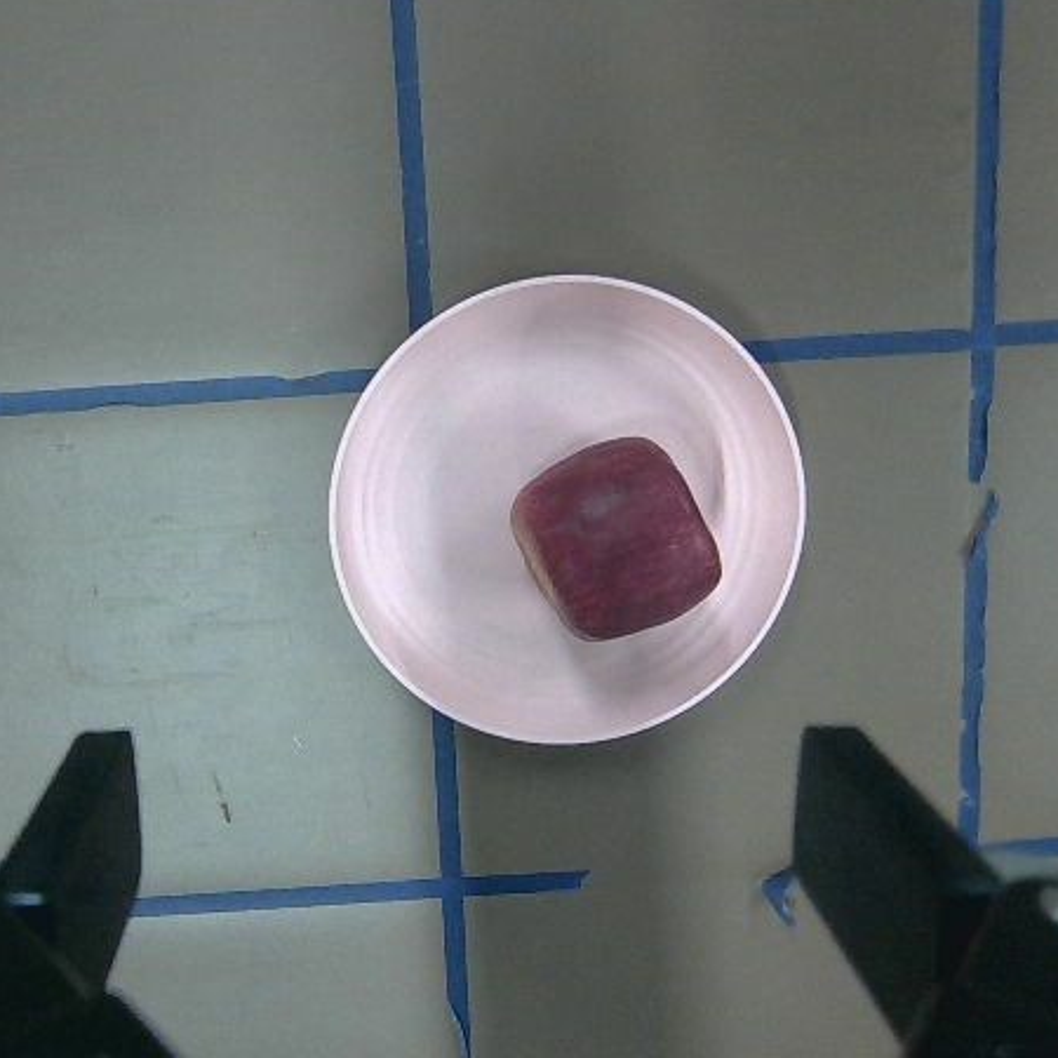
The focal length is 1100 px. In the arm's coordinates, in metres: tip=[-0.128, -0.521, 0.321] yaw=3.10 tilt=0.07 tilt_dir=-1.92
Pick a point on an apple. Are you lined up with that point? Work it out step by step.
Apple: pixel (614, 534)
Where the gripper would land: (415, 476)
Error right in the picture ≈ 0.071 m
Error up in the picture ≈ -0.013 m
Picture right, in the arm's axes = (cos(yaw), sin(yaw)) = (cos(3.10), sin(3.10)) = (-0.999, 0.042)
Picture up, in the arm's axes = (-sin(yaw), cos(yaw)) = (-0.042, -0.999)
Move = error right × picture right + error up × picture up = 0.071 × (-0.999, 0.042) + (-0.013) × (-0.042, -0.999) = (-0.070, 0.016) m
Goal = tip + move = (-0.128, -0.521) + (-0.070, 0.016) = (-0.198, -0.505) m
Distance to move = √((-0.070)² + 0.016²) = 0.072 m
Lined up (within 0.02 m)? 0.072 ≥ 0.02, so no
